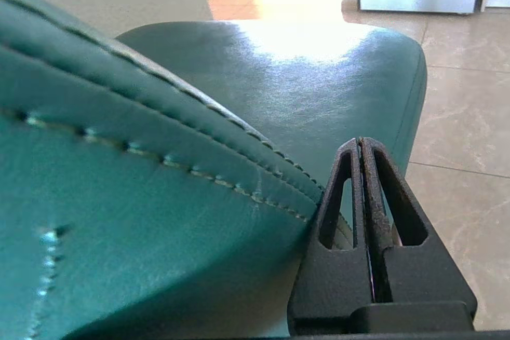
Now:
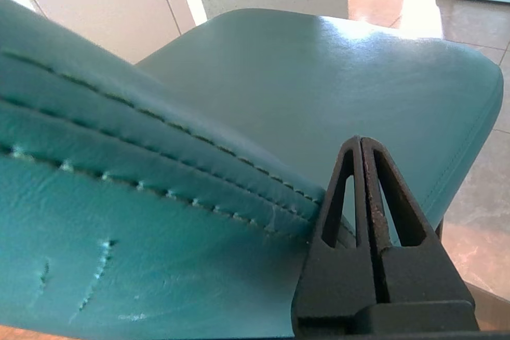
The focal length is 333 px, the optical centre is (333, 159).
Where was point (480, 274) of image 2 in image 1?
out of view
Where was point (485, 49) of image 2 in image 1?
hidden
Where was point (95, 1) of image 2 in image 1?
out of view
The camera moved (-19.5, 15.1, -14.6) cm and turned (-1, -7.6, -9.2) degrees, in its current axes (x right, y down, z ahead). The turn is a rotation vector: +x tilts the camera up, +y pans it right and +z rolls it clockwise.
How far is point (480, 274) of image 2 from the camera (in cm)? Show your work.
Same point in image 1: out of view, so can't triangulate
Depth ≈ 81.2 cm
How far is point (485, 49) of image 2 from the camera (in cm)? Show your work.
Same point in image 1: hidden, so can't triangulate
Depth ≈ 155.9 cm
